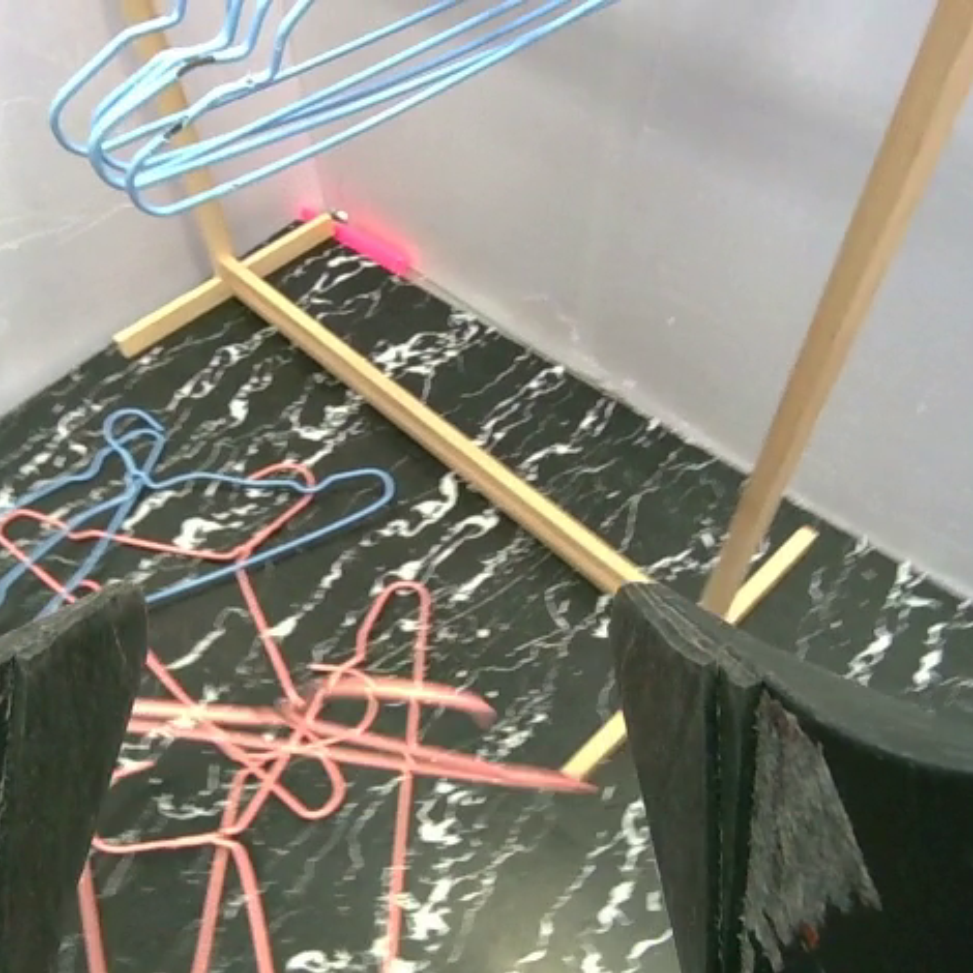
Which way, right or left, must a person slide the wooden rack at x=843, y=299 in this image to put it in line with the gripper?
left
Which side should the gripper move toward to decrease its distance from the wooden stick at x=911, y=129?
right
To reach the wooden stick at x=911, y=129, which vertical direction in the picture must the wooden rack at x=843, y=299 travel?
up
